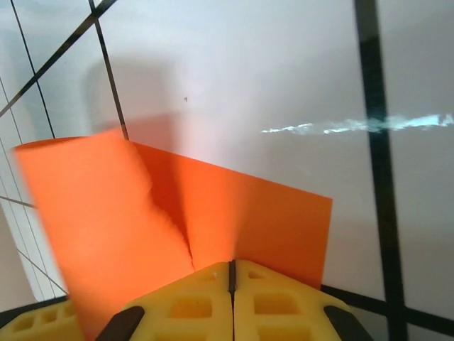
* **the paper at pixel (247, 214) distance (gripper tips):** 24 mm
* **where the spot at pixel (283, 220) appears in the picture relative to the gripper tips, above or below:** above
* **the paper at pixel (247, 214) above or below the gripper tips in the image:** above
